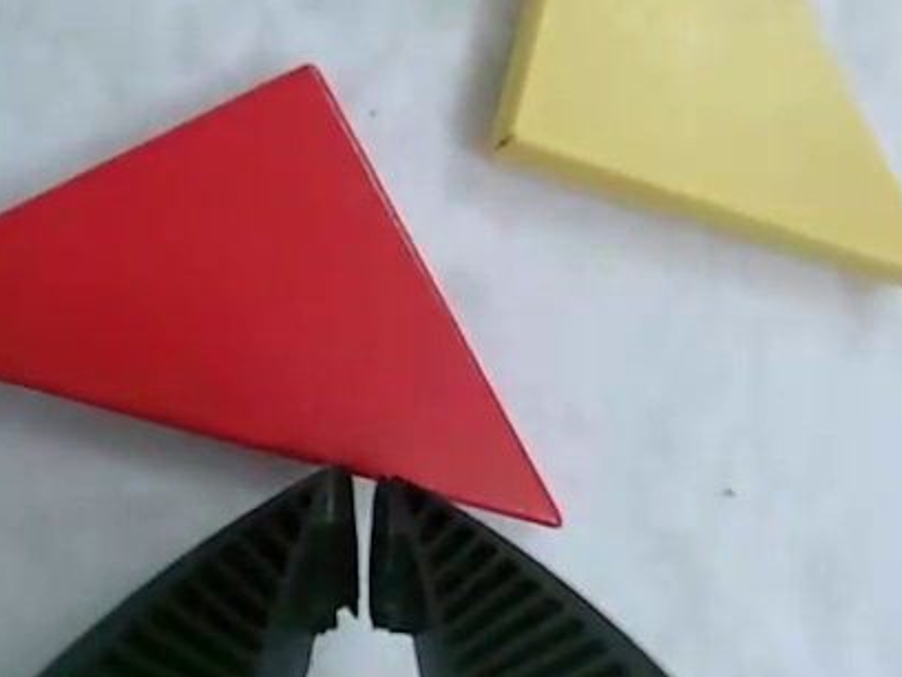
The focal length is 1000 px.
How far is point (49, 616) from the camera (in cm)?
13.0
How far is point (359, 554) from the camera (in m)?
0.12
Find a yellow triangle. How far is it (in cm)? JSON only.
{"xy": [701, 76], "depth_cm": 13.9}
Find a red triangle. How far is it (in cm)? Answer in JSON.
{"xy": [195, 297], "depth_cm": 12.5}
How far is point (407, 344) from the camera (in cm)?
13.1
